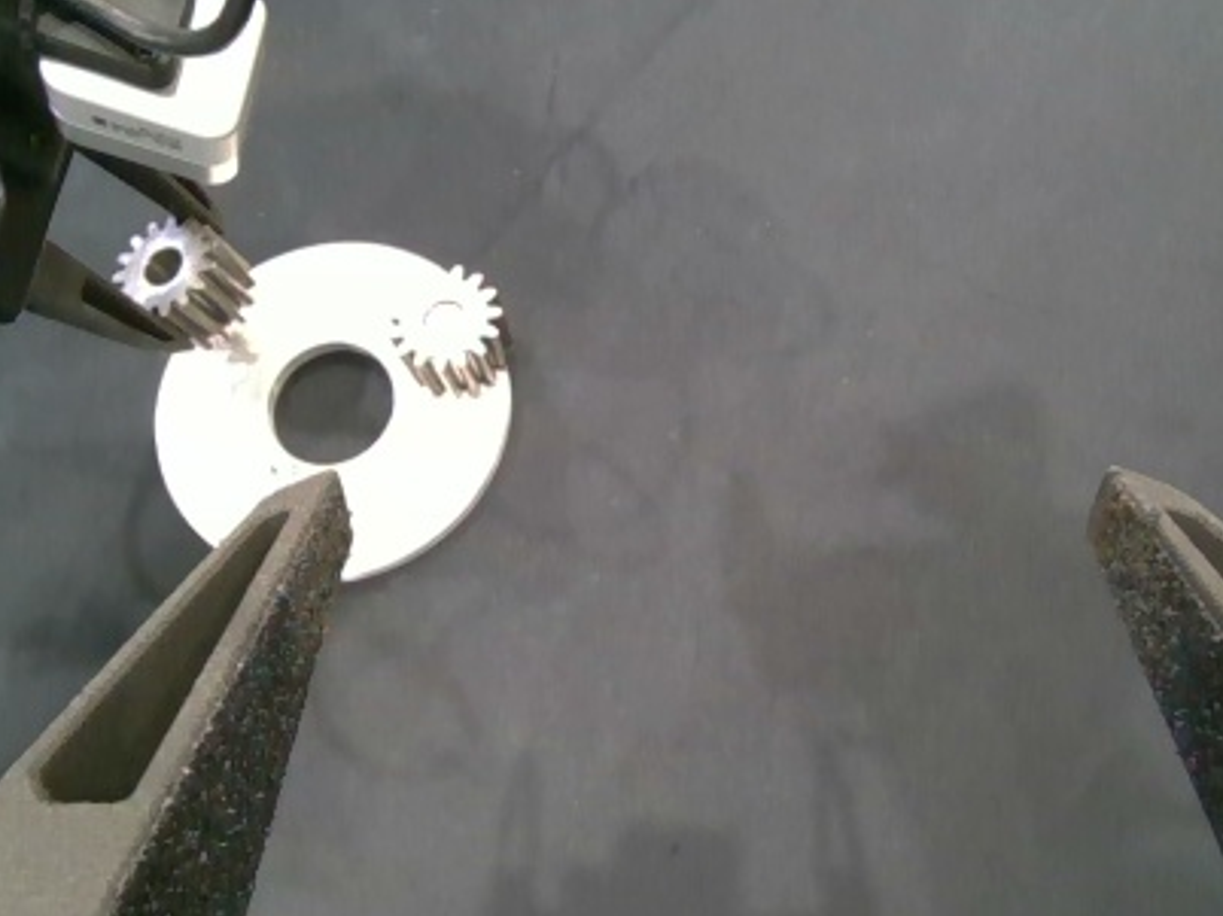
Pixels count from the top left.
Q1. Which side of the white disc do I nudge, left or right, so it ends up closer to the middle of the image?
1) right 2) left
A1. 2)

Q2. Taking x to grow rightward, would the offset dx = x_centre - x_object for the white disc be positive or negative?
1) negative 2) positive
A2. 2)

